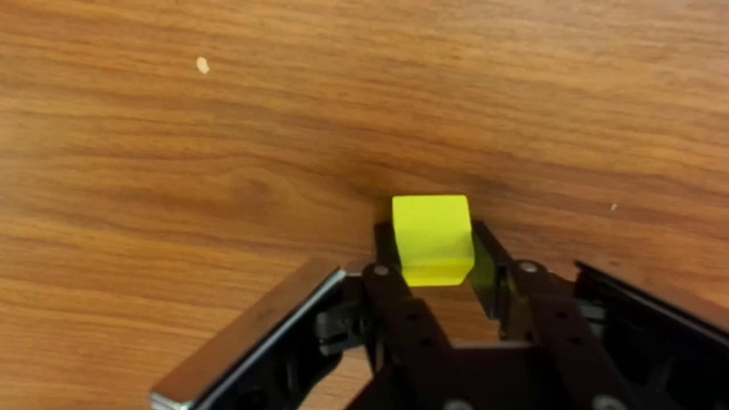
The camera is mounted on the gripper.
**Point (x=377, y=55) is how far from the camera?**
About 155 millimeters from the camera.

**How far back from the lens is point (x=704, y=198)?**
Looks like 169 millimeters.

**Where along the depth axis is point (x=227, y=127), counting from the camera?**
Approximately 163 millimeters.

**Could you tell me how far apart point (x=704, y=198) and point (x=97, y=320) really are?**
My estimate is 263 millimeters.

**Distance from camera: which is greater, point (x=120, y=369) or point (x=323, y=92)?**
Farther: point (x=120, y=369)

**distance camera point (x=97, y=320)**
It's 188 millimeters away.

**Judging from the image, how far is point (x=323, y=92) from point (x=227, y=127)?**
My estimate is 40 millimeters.

